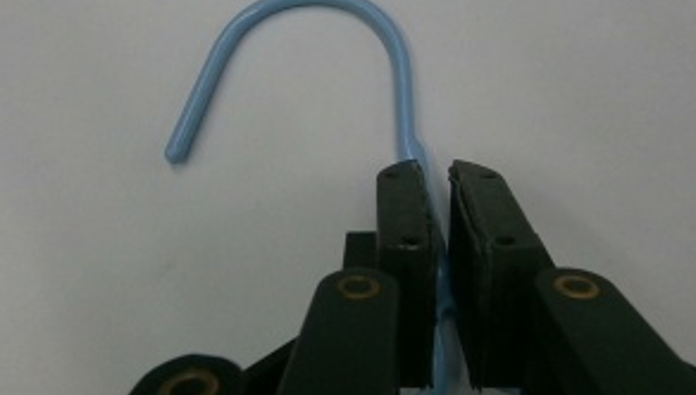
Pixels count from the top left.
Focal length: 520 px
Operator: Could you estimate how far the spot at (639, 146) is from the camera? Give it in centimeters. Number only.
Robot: 11.0
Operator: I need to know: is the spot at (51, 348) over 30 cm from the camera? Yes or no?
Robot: no
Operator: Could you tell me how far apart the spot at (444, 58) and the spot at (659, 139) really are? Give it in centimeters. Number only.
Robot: 5.2
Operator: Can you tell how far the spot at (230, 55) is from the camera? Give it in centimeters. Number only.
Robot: 12.9
